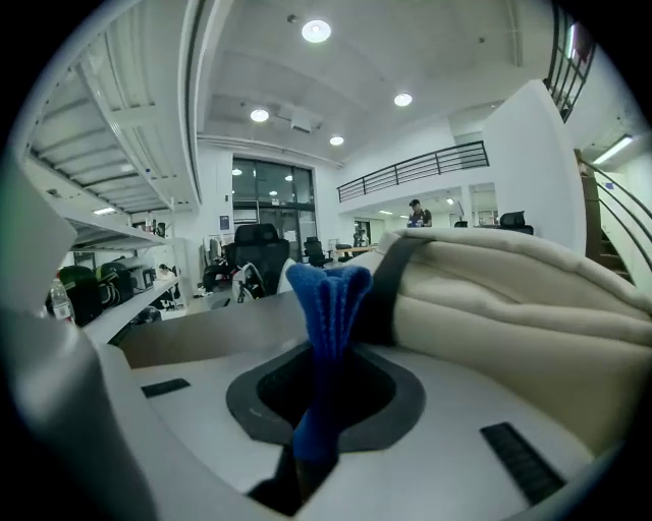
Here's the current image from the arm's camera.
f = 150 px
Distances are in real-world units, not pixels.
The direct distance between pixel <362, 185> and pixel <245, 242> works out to 5.86 m.
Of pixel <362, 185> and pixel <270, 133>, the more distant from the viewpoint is pixel <362, 185>.
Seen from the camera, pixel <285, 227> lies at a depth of 5.79 m.
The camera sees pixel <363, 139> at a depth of 5.20 m.
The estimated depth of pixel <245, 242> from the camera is 1.12 m.
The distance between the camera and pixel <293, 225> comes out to 5.99 m.
